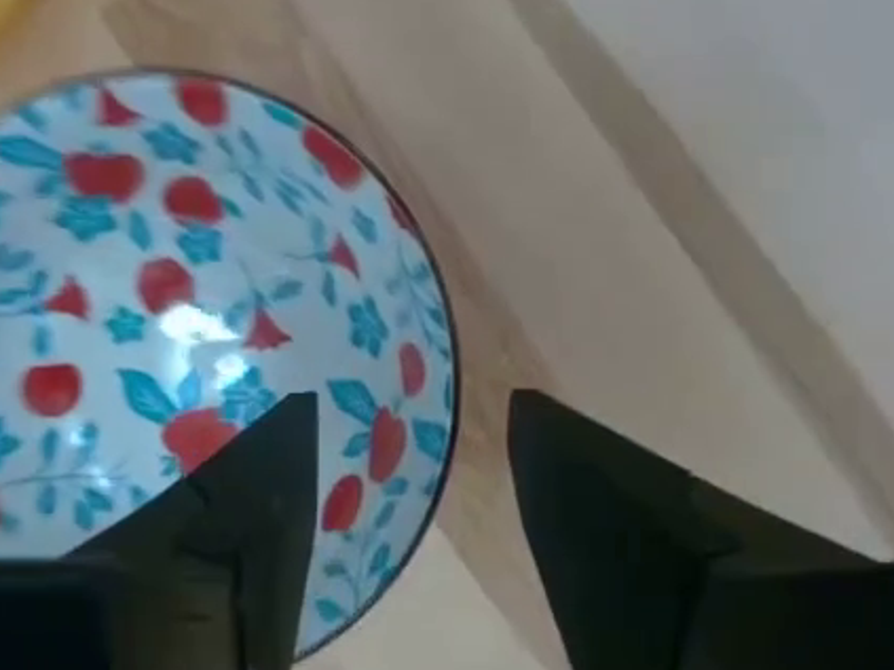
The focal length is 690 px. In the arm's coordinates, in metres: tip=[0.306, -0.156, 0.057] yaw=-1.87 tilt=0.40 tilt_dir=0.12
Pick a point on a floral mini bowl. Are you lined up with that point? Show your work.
Floral mini bowl: at (157, 267)
Going straight down, the gripper lands at: (431, 407)
Error right in the picture ≈ -0.070 m
Error up in the picture ≈ 0.030 m
Picture right, in the arm's axes = (cos(yaw), sin(yaw)) = (cos(-1.87), sin(-1.87)) = (-0.295, -0.956)
Picture up, in the arm's axes = (-sin(yaw), cos(yaw)) = (0.956, -0.295)
Move = error right * picture right + error up * picture up = -0.070 * (-0.295, -0.956) + 0.030 * (0.956, -0.295) = (0.049, 0.058) m
Target = tip + move = (0.306, -0.156) + (0.049, 0.058) = (0.355, -0.098) m
Distance to move = sqrt(0.049^2 + 0.058^2) = 0.076 m
Lined up (within 0.02 m)? 0.076 >= 0.02, so no
